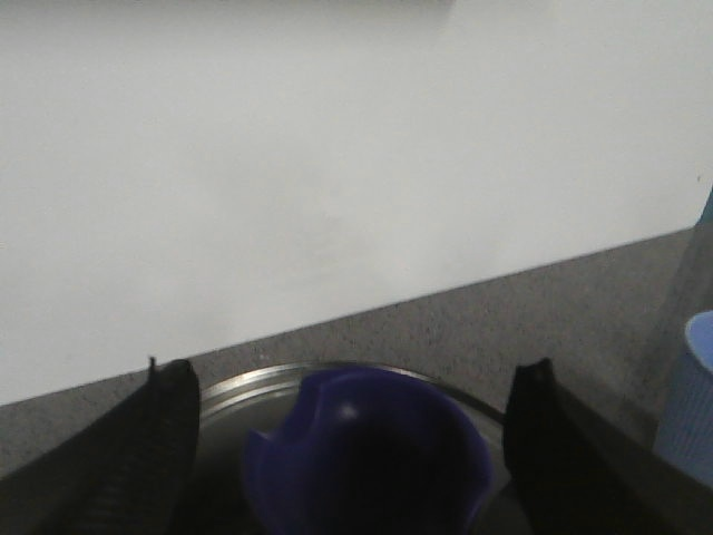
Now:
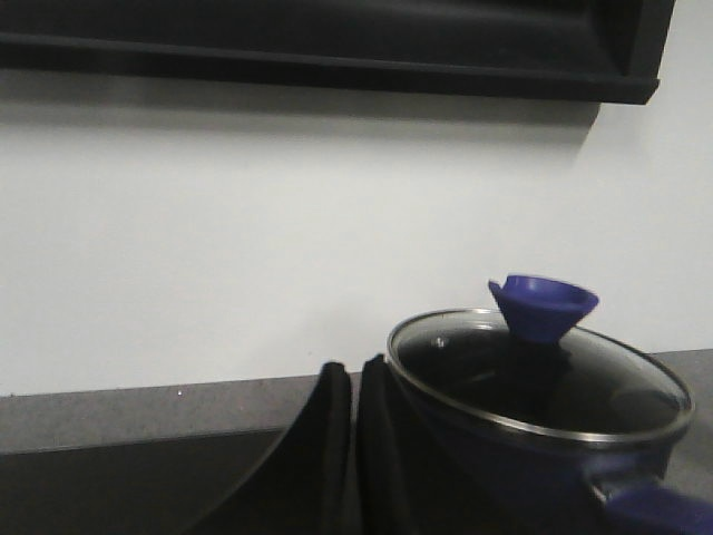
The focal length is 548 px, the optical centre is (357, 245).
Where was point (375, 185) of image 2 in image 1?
[126, 77]
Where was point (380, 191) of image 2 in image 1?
[136, 86]
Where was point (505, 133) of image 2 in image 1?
out of view
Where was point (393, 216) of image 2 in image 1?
[170, 128]
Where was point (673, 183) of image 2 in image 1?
[579, 51]
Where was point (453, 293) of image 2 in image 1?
[286, 231]
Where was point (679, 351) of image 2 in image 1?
[564, 257]
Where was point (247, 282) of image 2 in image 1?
out of view
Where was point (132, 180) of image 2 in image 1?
out of view
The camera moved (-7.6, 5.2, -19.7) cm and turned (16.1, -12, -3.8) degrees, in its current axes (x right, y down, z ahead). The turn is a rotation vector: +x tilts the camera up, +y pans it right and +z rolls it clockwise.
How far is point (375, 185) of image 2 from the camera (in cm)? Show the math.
Match in image 1: (126, 77)
Lens distortion: small
Without the rotation = (126, 77) rotated by (-16.1, 12, 3.8) degrees = (265, 232)
Shift in x = 265 − 375 = -110 px
Pixels from centre = 265 − 357 = -92 px
Depth = (focal length × move right − pixels from centre × move ahead) / shift = (548 × (-7.6) − (-92) × (-19.7)) / (-110) = (-4164.8 − 1812.4) / (-110) = -5977.2 / (-110) = 54.3 cm
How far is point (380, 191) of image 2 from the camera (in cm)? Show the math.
Match in image 1: (136, 86)
Lens distortion: small
Without the rotation = (136, 86) rotated by (-16.1, 12, 3.8) degrees = (272, 240)
Shift in x = 272 − 380 = -108 px
Pixels from centre = 272 − 357 = -85 px
Depth = (focal length × move right − pixels from centre × move ahead) / shift = (548 × (-7.6) − (-85) × (-19.7)) / (-108) = (-4164.8 − 1674.5) / (-108) = -5839.3 / (-108) = 54.1 cm
